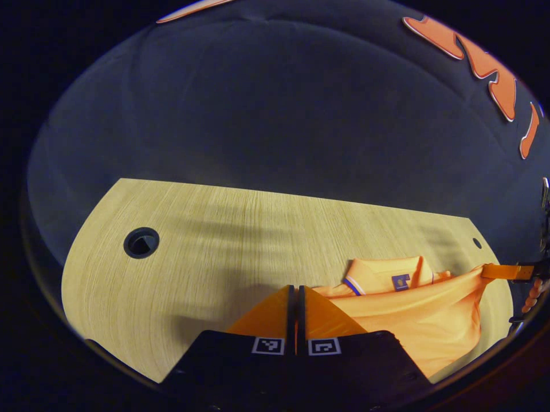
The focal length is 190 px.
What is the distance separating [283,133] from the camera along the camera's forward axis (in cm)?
23.3

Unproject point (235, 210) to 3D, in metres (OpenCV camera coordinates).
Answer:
(-0.059, 0.007, 0.268)

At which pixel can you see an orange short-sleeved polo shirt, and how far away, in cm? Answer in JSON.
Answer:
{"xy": [421, 320], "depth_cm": 13.1}

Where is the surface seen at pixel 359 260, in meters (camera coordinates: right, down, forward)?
(0.113, 0.085, 0.219)

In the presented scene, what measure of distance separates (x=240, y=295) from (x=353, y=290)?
0.436 ft

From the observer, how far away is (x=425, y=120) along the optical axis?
18.4cm

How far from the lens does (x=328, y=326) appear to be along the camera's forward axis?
0.078 m

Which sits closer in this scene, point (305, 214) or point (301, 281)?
point (301, 281)

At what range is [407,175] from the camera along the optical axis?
0.891 feet

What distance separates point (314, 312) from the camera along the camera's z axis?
96mm

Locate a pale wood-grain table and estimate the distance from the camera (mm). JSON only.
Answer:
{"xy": [204, 252], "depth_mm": 205}

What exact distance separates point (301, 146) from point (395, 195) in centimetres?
22.6

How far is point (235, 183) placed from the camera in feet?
0.981

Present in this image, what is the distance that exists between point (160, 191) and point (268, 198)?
191 millimetres

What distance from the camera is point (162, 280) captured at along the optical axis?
163 millimetres

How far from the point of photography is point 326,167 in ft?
0.894

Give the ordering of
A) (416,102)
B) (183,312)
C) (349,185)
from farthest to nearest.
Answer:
(349,185) → (416,102) → (183,312)

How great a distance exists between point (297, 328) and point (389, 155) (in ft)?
0.967

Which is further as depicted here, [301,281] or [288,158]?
[288,158]
